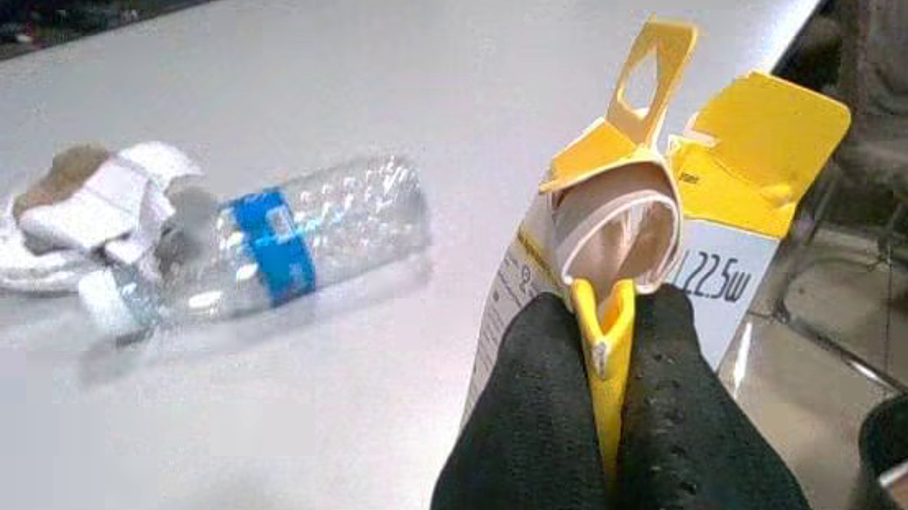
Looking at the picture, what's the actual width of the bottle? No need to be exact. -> 53 mm
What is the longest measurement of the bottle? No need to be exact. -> 158 mm
